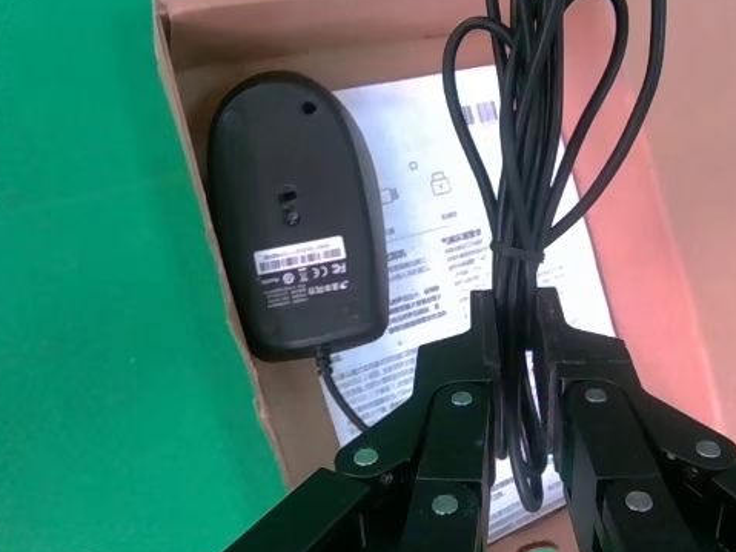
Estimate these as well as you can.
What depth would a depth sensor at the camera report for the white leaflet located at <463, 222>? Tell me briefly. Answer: 12.3 inches.
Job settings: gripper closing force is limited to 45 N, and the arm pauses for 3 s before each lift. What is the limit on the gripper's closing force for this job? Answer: 45 N
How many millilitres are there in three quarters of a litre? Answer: There are 750 millilitres in three quarters of a litre.
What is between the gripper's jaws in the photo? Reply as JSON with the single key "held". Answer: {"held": "bundled black cable"}
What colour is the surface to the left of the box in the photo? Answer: The surface to the left of the box is green.
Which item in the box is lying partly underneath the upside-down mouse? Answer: A white printed leaflet is lying partly underneath the mouse.
